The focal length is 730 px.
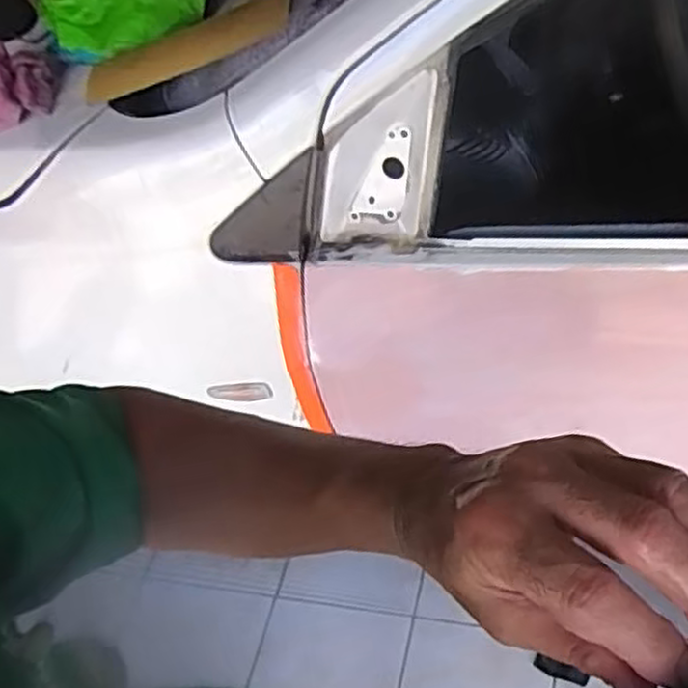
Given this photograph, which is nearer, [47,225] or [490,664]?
[47,225]

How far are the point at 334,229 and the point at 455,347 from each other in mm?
196

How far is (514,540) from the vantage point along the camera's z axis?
23.7cm

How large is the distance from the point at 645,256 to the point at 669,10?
0.328 m

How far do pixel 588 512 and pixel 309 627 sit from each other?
1442mm

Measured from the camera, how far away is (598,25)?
3.347 feet

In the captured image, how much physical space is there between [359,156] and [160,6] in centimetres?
38.6

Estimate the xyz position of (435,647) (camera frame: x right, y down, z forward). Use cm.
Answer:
(19.9, 62.8, 144.2)

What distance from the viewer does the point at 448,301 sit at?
847 mm

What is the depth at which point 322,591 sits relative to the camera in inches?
62.78

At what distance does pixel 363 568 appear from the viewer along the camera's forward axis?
159.1 centimetres

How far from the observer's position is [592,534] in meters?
0.229

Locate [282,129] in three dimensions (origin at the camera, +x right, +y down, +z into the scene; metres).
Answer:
(-0.052, -0.224, 0.832)

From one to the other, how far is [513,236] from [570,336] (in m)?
0.130

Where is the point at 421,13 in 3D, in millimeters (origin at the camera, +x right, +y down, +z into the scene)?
(79, -292, 682)

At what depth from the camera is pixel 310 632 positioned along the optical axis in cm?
154.8

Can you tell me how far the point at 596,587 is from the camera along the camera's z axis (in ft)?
0.709

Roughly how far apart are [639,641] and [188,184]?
82.1 centimetres

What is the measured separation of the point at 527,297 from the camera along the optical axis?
0.801m
